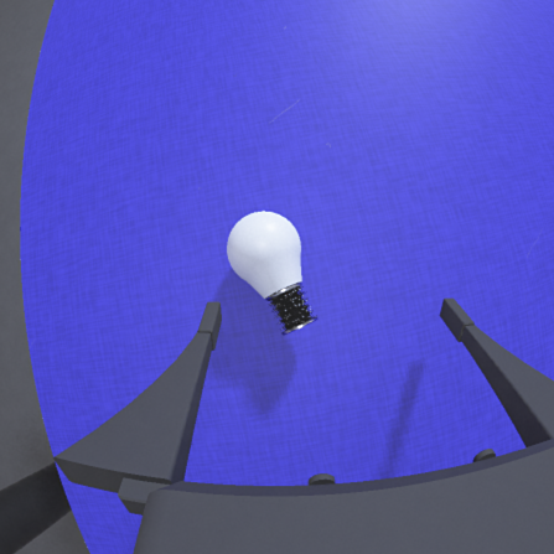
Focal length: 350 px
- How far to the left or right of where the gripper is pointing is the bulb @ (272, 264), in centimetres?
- Left 2.7 centimetres
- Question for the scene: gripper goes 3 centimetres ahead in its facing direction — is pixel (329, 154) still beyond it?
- Yes
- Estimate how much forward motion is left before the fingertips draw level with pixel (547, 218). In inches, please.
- ~1.3 inches
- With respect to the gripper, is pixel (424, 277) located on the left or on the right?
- Right
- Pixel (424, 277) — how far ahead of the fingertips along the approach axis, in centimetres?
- ~2.0 centimetres
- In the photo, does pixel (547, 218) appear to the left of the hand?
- No
